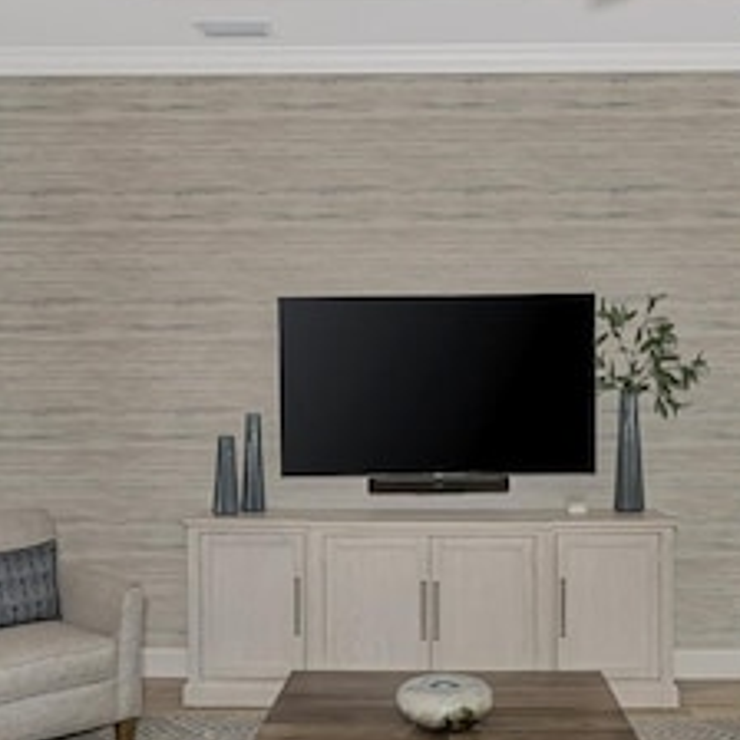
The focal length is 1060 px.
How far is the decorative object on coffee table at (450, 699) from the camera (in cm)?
277.1
